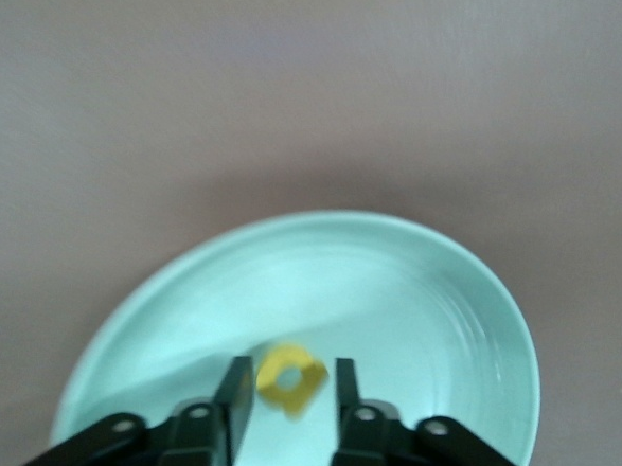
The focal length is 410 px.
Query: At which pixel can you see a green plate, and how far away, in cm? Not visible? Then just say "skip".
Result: (426,285), 18cm
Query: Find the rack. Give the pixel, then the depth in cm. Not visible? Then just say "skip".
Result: skip
